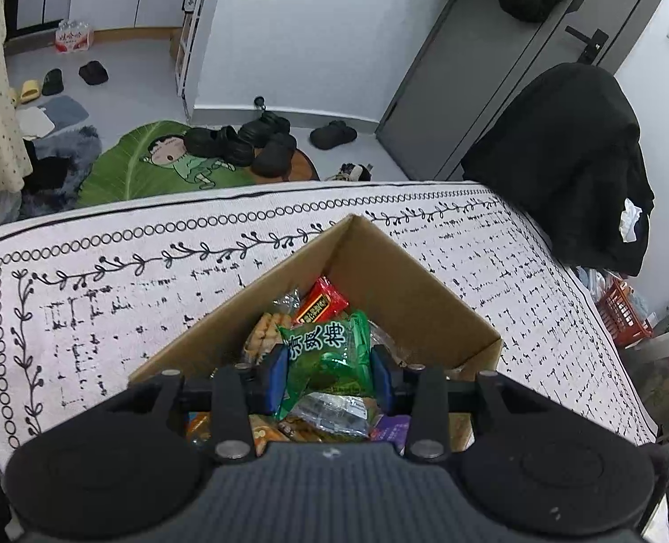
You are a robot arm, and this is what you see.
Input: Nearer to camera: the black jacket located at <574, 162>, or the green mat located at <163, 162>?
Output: The black jacket, I think.
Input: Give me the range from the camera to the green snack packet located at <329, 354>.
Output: About 13.4 cm from the camera.
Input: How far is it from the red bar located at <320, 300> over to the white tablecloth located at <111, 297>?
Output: My estimate is 17.9 cm.
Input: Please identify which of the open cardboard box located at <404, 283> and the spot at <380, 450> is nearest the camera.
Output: Pretty sure it's the spot at <380, 450>.
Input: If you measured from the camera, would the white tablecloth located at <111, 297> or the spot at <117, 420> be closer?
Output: That would be the spot at <117, 420>.
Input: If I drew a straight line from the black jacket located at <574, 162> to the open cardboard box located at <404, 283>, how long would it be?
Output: Around 45.3 cm.
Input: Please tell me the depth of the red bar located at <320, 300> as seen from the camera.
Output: Its depth is about 27.7 cm.
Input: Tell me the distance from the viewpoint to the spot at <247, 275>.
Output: Its depth is about 29.5 cm.
